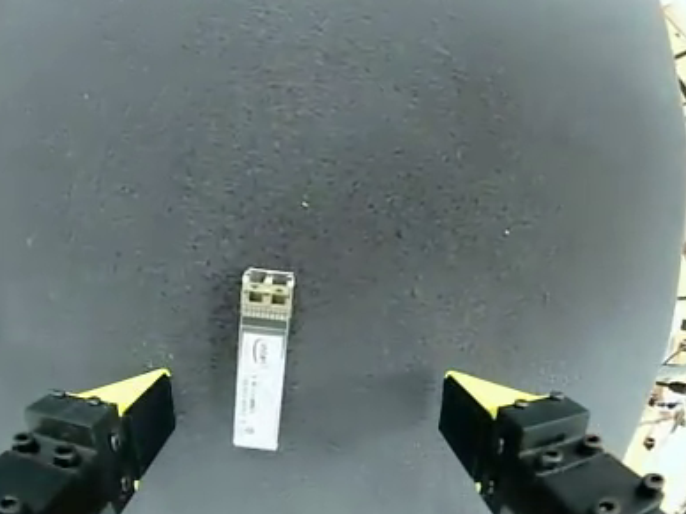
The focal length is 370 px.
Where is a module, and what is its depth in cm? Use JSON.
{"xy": [262, 382], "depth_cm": 10.1}
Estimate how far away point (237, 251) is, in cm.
10.8
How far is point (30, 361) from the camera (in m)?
0.106
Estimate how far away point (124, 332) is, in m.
0.107
